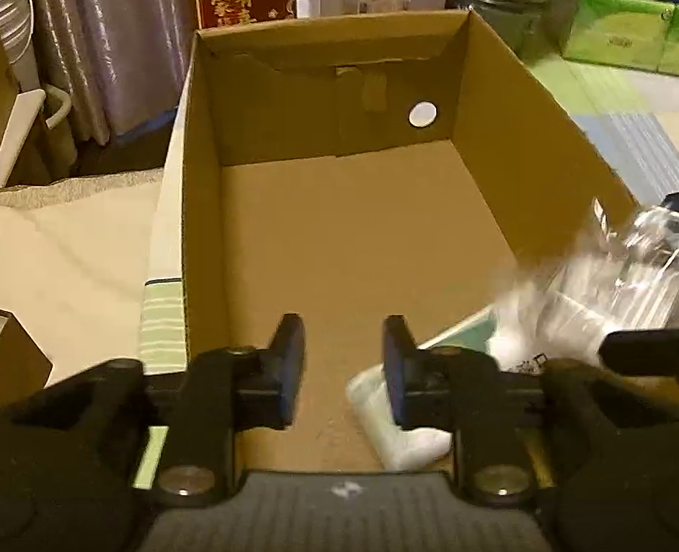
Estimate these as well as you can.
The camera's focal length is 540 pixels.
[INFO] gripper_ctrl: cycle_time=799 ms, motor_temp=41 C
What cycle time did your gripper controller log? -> 799 ms
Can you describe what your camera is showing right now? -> My gripper is held over a big open cardboard box on a patterned cloth, with a white and green package and some clear plastic wrapping at the right.
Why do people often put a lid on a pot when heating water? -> A lid keeps the heat in, so the water boils sooner.
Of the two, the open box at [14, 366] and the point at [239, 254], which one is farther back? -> open box at [14, 366]
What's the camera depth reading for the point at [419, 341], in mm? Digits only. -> 342
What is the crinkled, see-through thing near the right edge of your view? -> It looks like clear plastic wrapping.
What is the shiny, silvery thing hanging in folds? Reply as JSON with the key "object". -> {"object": "curtain"}
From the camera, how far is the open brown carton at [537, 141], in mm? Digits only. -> 318
